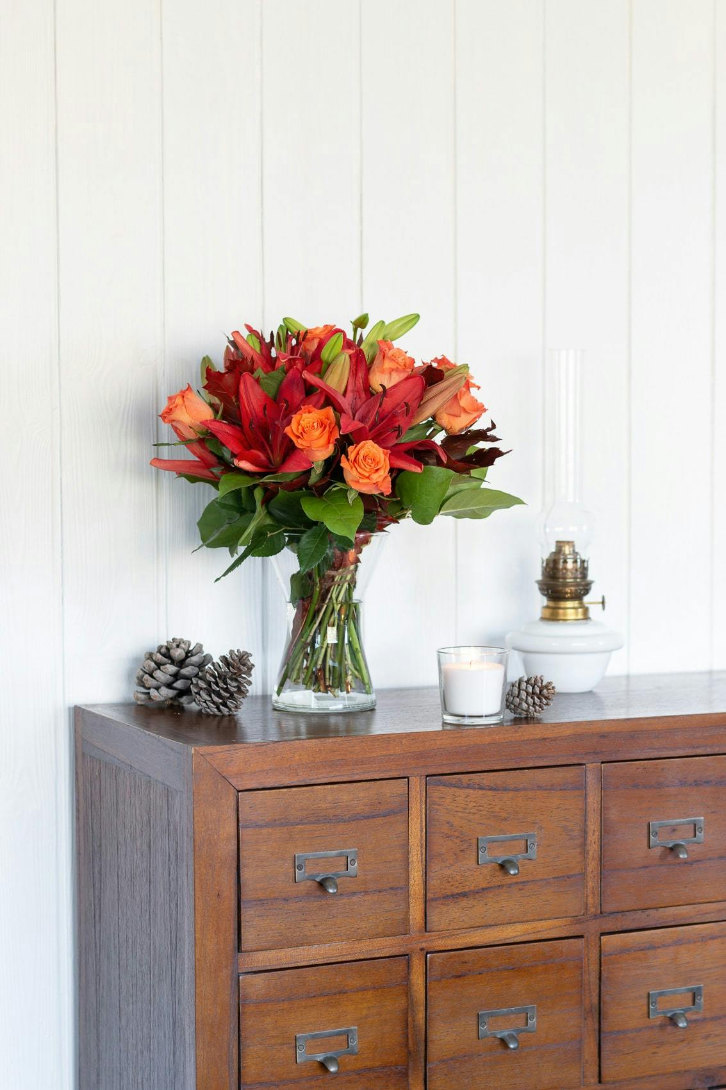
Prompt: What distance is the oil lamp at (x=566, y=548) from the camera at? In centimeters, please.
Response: 221.3 centimeters or so.

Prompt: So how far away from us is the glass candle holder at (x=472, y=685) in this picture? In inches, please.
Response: Around 74.8 inches.

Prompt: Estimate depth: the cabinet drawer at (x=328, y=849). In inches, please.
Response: The depth is 71.9 inches.

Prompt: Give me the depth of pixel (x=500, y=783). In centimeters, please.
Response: Estimated at 189.2 centimeters.

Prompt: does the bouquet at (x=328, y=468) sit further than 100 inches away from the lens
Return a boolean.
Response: false

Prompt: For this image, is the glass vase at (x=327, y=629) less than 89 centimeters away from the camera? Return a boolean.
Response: false

